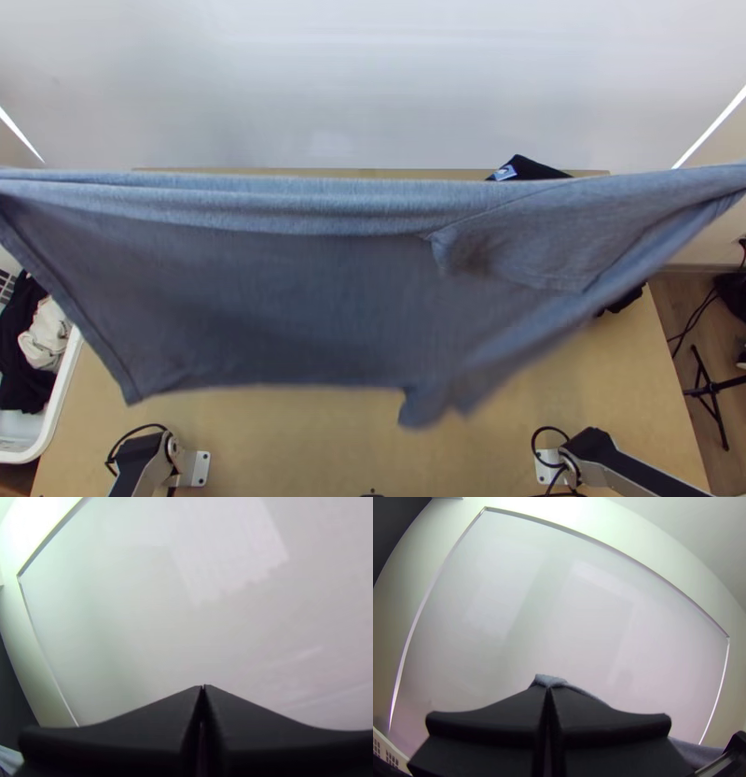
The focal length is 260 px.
Quick one: depth of the spot at (70,599) in metres? Answer in JSON. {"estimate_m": 1.064}
Let me know the depth of the spot at (21,539). [metres] Answer in JSON. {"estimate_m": 1.148}
i need the depth for the spot at (114,678)
[metres] Answer in JSON. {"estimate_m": 1.059}
